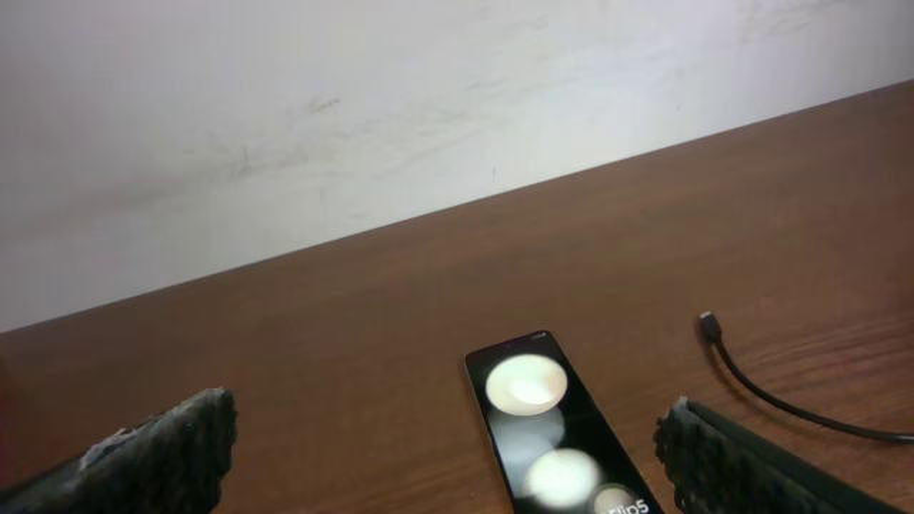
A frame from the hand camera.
The gap from the gripper tips to the phone located at column 569, row 473 is around 20 centimetres.
